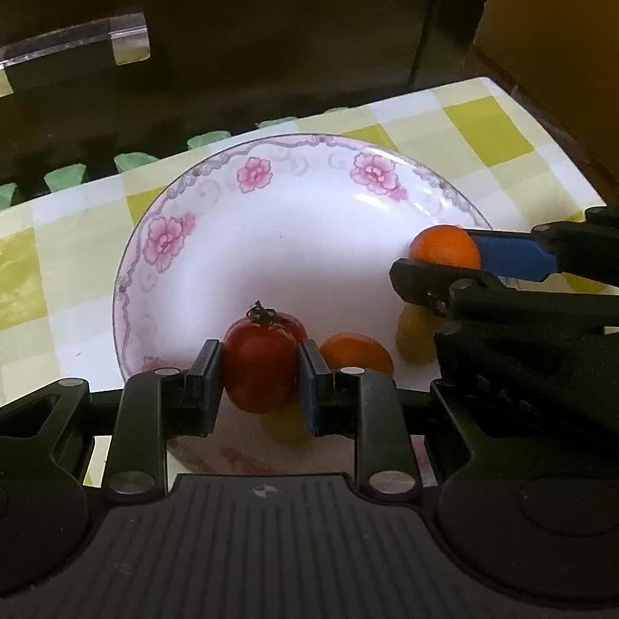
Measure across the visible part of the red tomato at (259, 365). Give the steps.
True size ≈ 3.6 cm
Opposite edges: (256, 413), (263, 306)
Apparent size = √((263 - 256)² + (413 - 306)²) = 107 px
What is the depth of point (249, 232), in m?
0.224
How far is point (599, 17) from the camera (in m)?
0.478
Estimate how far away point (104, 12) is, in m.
0.186
